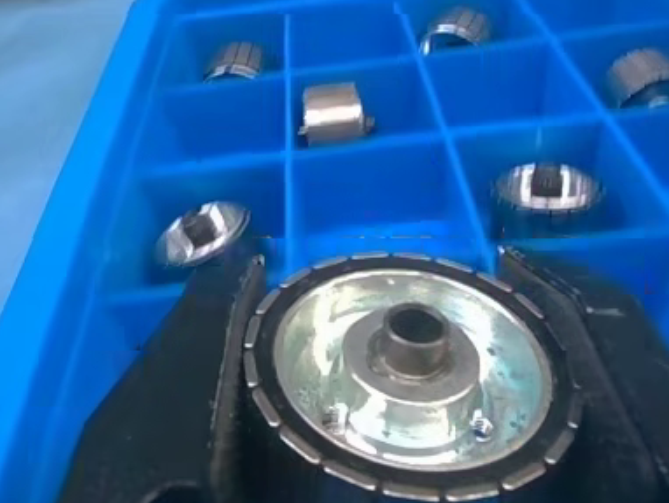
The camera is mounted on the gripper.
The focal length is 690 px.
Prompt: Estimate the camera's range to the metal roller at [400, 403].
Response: 6.9 centimeters.

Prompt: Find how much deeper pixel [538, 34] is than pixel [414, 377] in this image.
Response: 19.7 centimeters.

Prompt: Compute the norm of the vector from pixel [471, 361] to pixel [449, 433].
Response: 0.8 centimeters.

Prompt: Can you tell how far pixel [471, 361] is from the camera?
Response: 7.3 centimeters.

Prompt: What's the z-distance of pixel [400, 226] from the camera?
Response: 23.6 centimeters.

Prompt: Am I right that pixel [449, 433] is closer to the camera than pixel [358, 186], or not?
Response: Yes.

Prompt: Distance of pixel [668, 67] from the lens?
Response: 23.9 centimeters.

